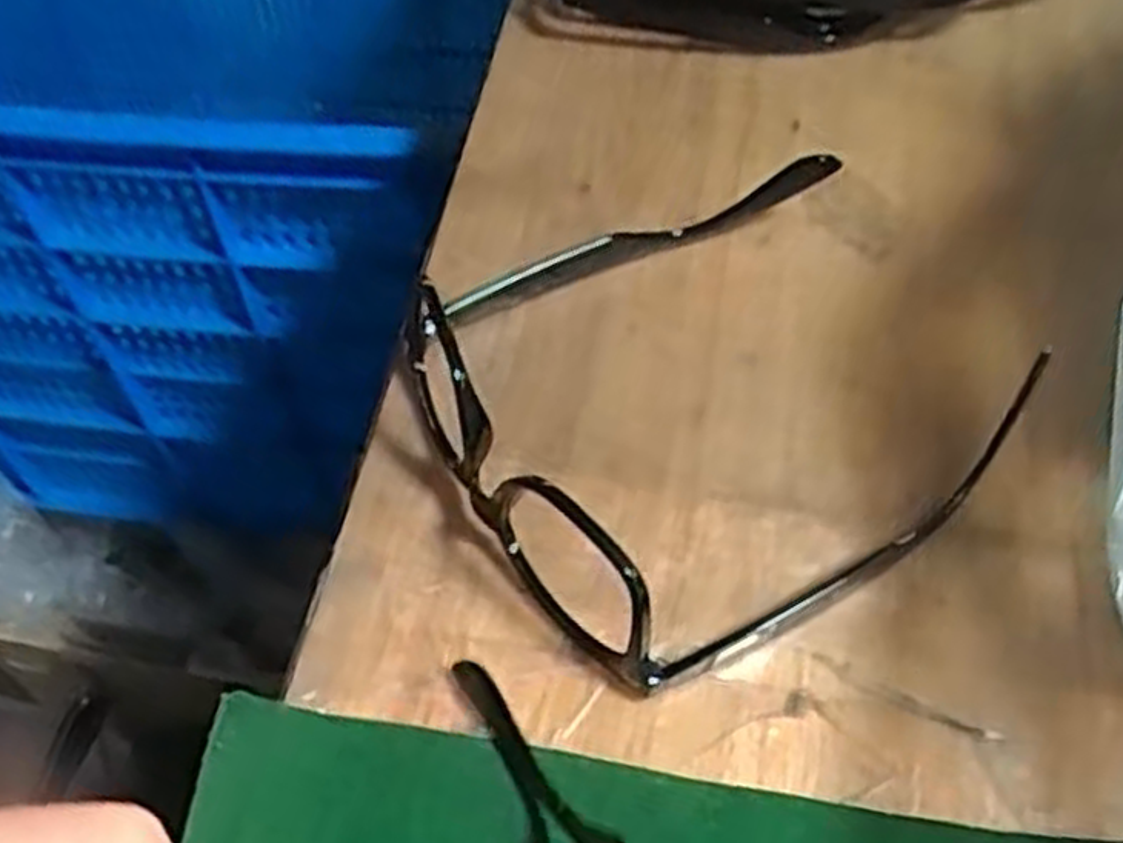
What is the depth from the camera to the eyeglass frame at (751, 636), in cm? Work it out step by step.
Opposite edges: (565, 641), (1049, 351)
Physical size across the view ≈ 16.9 cm
Size in the image = √((1049 - 565)² + (641 - 351)²) = 564 px
Focal length ≈ 1150 px
Distance = focal length · physical size / size in the image = 1150 · 16.9 / 564 = 34.5 cm
